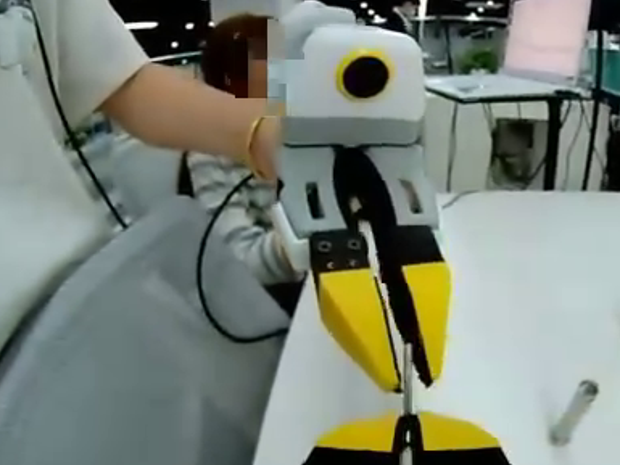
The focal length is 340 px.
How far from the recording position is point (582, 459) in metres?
0.132

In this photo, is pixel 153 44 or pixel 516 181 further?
pixel 153 44

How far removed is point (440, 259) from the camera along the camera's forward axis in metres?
0.132

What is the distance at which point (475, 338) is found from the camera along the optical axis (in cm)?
25.7

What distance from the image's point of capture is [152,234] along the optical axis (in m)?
0.269

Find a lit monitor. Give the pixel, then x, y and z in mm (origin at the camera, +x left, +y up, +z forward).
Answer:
[551, 29], at (-456, 447, 486)

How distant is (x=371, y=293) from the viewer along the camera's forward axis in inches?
4.72

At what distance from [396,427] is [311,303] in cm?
25.6

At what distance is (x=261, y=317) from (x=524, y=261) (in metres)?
0.294

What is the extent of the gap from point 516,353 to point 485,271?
4.77 inches

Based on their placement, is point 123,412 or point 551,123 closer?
point 123,412

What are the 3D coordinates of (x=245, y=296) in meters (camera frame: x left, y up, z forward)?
(0.063, -0.059, 0.320)

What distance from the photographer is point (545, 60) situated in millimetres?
519

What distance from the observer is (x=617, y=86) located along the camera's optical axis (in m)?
1.079

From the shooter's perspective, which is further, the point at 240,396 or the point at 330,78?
the point at 240,396

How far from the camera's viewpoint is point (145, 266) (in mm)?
257

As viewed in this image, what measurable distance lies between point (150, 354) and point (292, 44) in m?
0.236

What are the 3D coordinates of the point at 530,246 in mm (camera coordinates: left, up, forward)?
(-264, -14, 352)
